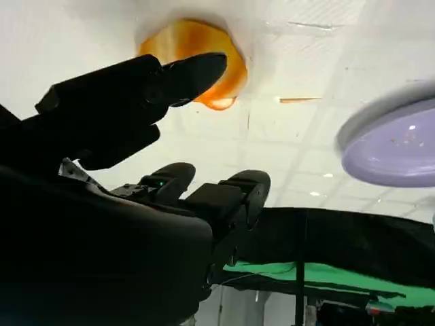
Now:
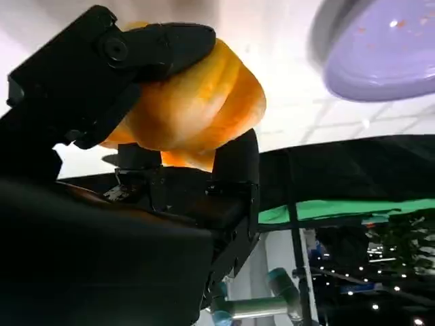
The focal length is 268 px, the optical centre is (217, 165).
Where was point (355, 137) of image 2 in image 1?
[364, 211]
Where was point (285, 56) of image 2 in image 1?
[320, 143]
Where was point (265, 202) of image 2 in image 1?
[276, 254]
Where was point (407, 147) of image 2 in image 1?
[415, 234]
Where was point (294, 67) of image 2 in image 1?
[324, 150]
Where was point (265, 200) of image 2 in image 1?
[277, 252]
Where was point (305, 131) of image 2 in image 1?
[323, 197]
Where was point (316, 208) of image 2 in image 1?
[322, 272]
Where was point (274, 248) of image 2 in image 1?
[273, 312]
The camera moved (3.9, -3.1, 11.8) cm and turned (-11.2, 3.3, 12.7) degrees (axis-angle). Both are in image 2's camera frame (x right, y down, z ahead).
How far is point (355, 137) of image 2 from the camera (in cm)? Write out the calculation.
Same point in image 1: (364, 211)
Lens distortion: small
Corrected for the turn = (364, 211) rotated by (11.2, -3.3, -12.7) degrees = (345, 127)
Disparity in x = 345 - 355 = -10 px
Pixels from centre = 345 - 217 = 128 px
Depth = (focal length * move right - pixels from centre * move ahead) / disparity = (268 * 3.9 - 128 * 11.8) / (-10) = (1045.2 - 1510.4) / (-10) = -465.2 / (-10) = 46.5 cm
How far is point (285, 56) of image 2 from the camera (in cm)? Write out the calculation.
Same point in image 1: (320, 143)
Lens distortion: small
Corrected for the turn = (320, 143) rotated by (11.2, -3.3, -12.7) degrees = (293, 69)
Disparity in y = 69 - 56 = 13 px
Pixels from centre = 69 - 165 = -96 px
Depth = (focal length * move down - pixels from centre * move ahead) / disparity = (268 * (-3.1) - (-96) * 11.8) / 13 = (-830.8 - (-1132.8)) / 13 = 302 / 13 = 23.2 cm
